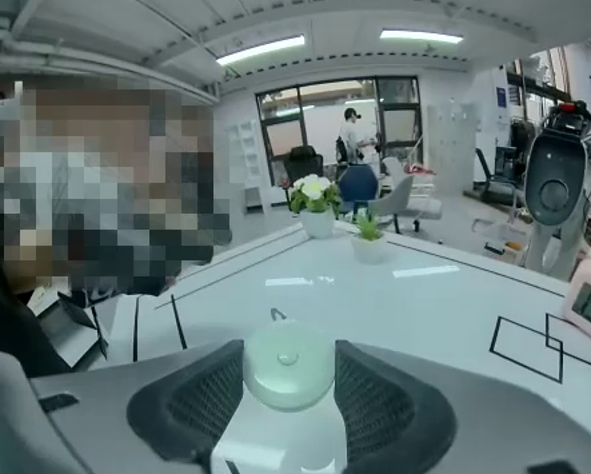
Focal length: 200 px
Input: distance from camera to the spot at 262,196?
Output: 4.12 meters
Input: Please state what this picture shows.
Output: The picture shows a gripper holding a round, pale-green object above a white table in a bright indoor workspace.
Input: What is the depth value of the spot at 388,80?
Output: 3.49 meters
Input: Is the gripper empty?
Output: No, the gripper is not empty.
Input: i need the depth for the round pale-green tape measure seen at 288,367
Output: 0.09 meters
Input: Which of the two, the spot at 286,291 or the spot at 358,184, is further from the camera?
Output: the spot at 358,184
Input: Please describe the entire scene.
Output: Two dark, textured gripper fingers hold a round, pale-green object over a glossy white table marked with black lines, on which two potted plants stand. Behind the table are several chairs, a person wearing a dark cap, and large dark-framed windows, while a grey and white machine stands on the right. An area on the left of the image is obscured by pixelation.
